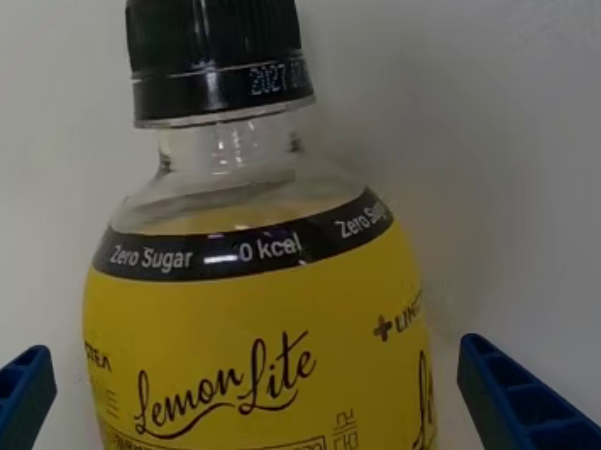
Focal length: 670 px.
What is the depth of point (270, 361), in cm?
9.5
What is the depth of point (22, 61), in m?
0.172
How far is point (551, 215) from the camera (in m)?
0.130
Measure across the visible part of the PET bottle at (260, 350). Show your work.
True size: about 5.6 cm
Endpoints: (89, 366), (426, 335)
Size in pixels = sqrt((426 - 89)^2 + (366 - 335)^2) = 338 px
